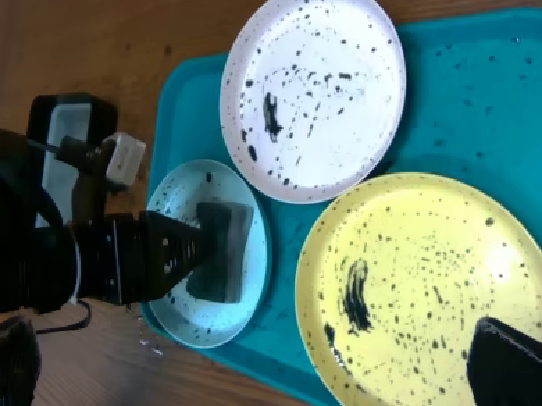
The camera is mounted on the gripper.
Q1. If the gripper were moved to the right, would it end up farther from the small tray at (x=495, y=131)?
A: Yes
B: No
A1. B: No

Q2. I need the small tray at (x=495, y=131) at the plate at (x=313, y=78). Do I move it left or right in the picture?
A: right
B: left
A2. B: left

